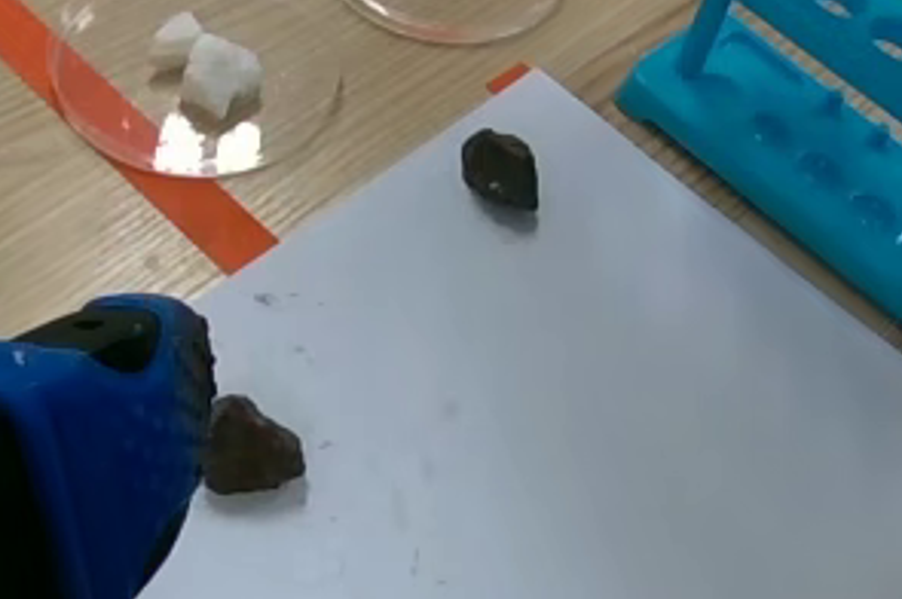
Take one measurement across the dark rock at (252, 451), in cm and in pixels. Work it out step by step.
Actual size ≈ 2.4 cm
Endpoints: (252, 401), (252, 493)
Size in pixels = 493 − 401 = 92 px
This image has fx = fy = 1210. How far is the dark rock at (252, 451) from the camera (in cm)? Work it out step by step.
Depth = focal length × actual size ÷ size in pixels = 1210 × 2.4 ÷ 92 = 31.6 cm
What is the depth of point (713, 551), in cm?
33.2
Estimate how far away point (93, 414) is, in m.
0.100
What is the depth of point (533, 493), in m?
0.333
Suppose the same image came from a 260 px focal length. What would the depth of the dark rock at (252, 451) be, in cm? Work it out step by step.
Depth = focal length × actual size ÷ size in pixels = 260 × 2.4 ÷ 92 = 6.8 cm
